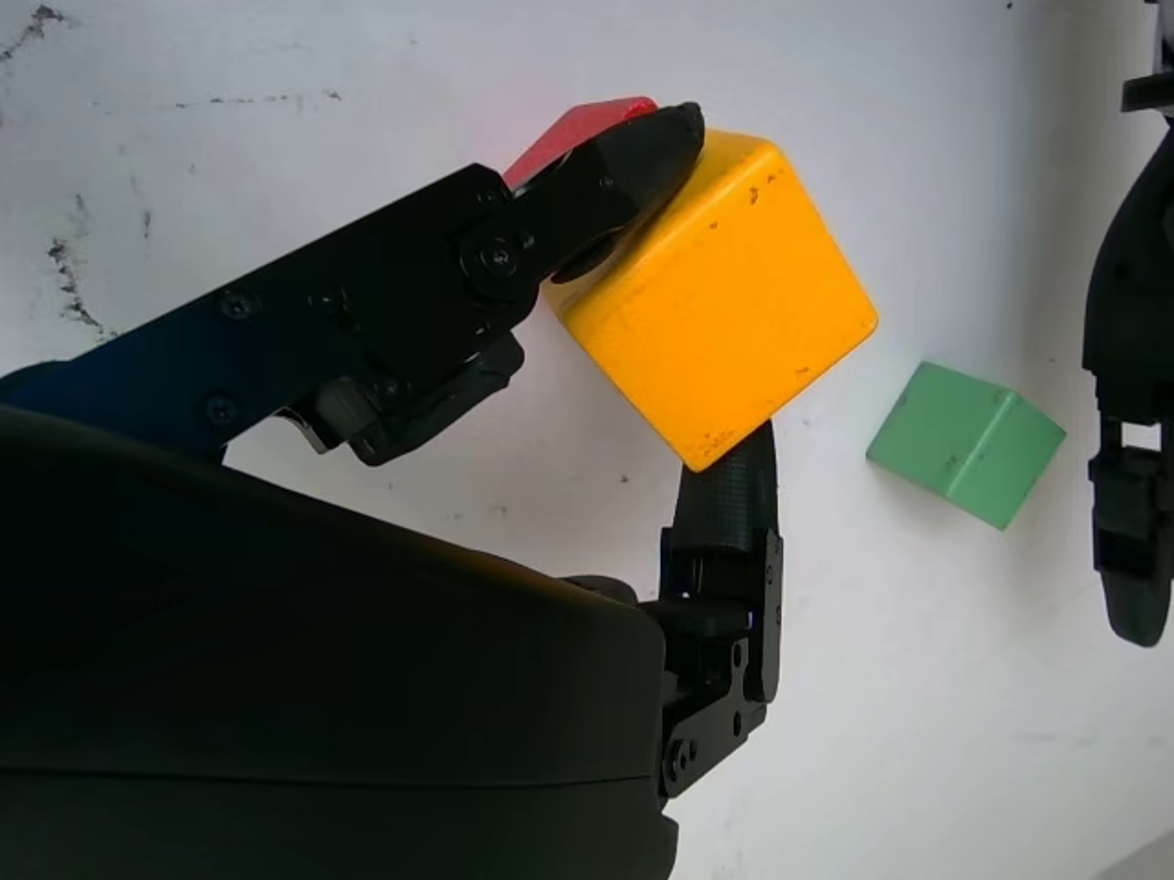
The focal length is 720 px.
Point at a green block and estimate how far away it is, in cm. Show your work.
Position in the image: (960, 435)
Endpoints: (939, 494), (996, 386)
Span in the image = sqrt((996 - 939)**2 + (494 - 386)**2) = 122 px
Actual span ~ 4.8 cm
Distance from the camera = focal length * actual span / span in the image = 720 * 4.8 / 122 = 28.3 cm
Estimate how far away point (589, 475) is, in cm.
26.9
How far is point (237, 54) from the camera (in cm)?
18.3
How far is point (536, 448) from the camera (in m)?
0.26
